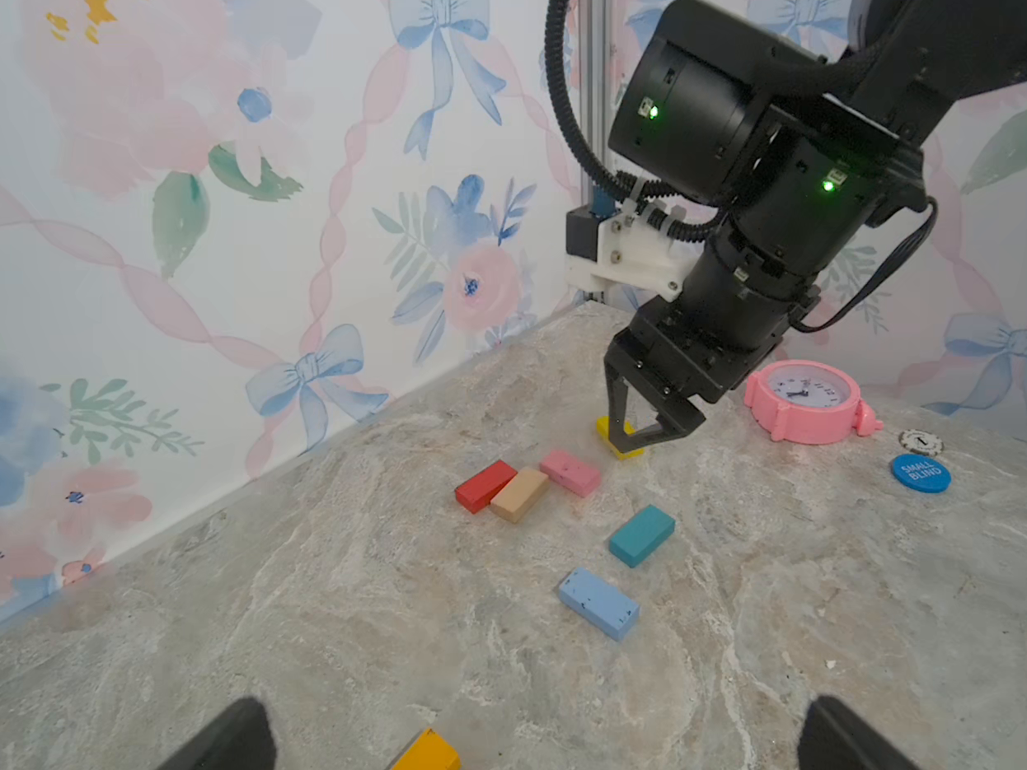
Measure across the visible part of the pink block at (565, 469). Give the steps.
True span: about 6.2 cm
Edges: (545, 458), (598, 487)
Span in the image = sqrt((598 - 545)^2 + (487 - 458)^2) = 60 px
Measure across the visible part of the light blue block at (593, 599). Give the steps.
True span: about 6.2 cm
Edges: (565, 579), (631, 625)
Span in the image = sqrt((631 - 565)^2 + (625 - 579)^2) = 80 px
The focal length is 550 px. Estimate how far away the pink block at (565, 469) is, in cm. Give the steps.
Distance from the camera = focal length * true span / span in the image = 550 * 6.2 / 60 = 56.8 cm
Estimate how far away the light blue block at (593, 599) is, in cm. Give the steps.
Distance from the camera = focal length * true span / span in the image = 550 * 6.2 / 80 = 42.6 cm
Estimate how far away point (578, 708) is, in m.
0.38
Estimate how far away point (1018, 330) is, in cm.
59.5
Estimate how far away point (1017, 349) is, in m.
0.60
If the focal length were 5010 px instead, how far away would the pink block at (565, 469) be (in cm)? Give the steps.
Distance from the camera = focal length * true span / span in the image = 5010 * 6.2 / 60 = 517.7 cm
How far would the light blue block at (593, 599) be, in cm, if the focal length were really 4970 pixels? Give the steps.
Distance from the camera = focal length * true span / span in the image = 4970 * 6.2 / 80 = 385.2 cm
